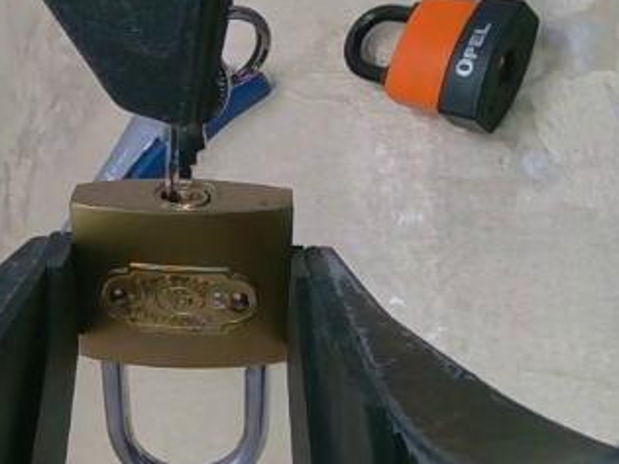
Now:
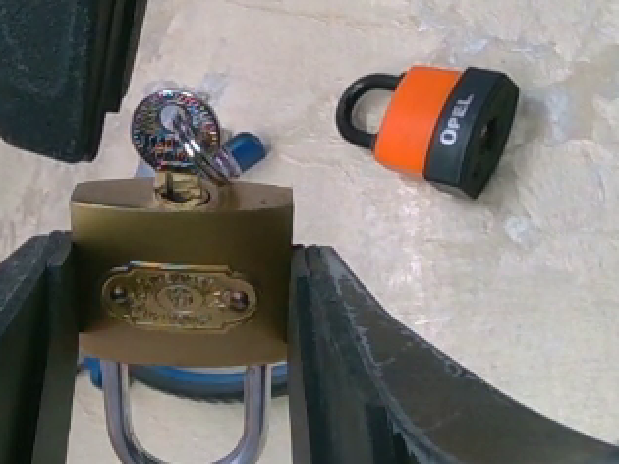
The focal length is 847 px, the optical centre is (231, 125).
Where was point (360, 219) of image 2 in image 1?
[369, 156]
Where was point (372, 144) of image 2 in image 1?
[382, 78]
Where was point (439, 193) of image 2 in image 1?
[452, 128]
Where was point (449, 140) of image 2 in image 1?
[464, 71]
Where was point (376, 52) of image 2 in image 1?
out of view
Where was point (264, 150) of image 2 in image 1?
[268, 86]
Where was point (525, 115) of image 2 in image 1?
[545, 46]
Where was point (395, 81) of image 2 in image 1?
[408, 12]
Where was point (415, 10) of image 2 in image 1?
out of view
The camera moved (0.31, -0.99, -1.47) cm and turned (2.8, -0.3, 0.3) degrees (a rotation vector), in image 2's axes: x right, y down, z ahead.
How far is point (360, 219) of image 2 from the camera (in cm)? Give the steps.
In image 1: (369, 156)
Lens distortion: small
With the camera's turn undone = (369, 156) rotated by (-2.8, 0.3, -0.3) degrees = (374, 197)
Parallax in y = 197 - 219 = -22 px
Pixels from centre = 197 - 125 = 72 px
Depth = (focal length * move down - pixels from centre * move ahead) / parallax = (847 * (-0.99) - 72 * (-1.47)) / (-22) = (-838.53 - (-105.84)) / (-22) = -732.69 / (-22) = 33.3 cm
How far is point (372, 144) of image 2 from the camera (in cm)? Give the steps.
In image 1: (382, 78)
Lens distortion: small
With the camera's turn undone = (382, 78) rotated by (-2.8, 0.3, -0.3) degrees = (386, 119)
Parallax in y = 119 - 144 = -25 px
Pixels from centre = 119 - 125 = -6 px
Depth = (focal length * move down - pixels from centre * move ahead) / parallax = (847 * (-0.99) - (-6) * (-1.47)) / (-25) = (-838.53 - 8.82) / (-25) = -847.35 / (-25) = 33.9 cm
